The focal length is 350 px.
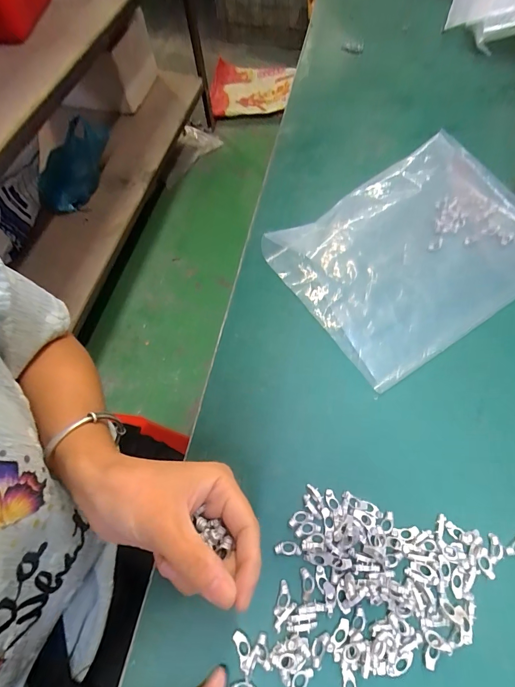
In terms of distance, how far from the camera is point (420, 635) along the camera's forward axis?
22.0 centimetres

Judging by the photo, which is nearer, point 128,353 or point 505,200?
point 505,200

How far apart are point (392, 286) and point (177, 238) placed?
1203 millimetres

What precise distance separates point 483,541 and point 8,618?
327mm

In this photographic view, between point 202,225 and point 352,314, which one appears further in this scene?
point 202,225

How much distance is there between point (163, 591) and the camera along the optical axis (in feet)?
0.792

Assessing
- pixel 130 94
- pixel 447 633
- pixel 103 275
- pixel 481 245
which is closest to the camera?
pixel 447 633

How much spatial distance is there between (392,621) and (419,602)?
24mm

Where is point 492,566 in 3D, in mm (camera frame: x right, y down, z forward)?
(176, 167, 240)

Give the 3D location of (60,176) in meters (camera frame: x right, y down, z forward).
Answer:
(-0.646, -0.547, 1.231)

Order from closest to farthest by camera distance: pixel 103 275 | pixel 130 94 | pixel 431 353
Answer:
pixel 431 353 < pixel 103 275 < pixel 130 94

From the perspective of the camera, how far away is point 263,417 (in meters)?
0.308

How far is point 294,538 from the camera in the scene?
25.5cm

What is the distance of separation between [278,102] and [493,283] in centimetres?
189.5

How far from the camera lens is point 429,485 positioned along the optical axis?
0.270 metres

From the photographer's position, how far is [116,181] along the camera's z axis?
1243 millimetres

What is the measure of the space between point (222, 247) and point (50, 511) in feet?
3.623

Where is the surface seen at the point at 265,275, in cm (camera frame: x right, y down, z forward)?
(1.0, -7.1, 37.6)

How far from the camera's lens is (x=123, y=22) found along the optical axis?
1.432 metres

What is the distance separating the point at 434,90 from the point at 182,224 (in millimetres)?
1058

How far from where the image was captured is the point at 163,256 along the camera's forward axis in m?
1.376

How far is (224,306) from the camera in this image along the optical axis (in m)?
1.146

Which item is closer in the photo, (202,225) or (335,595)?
(335,595)
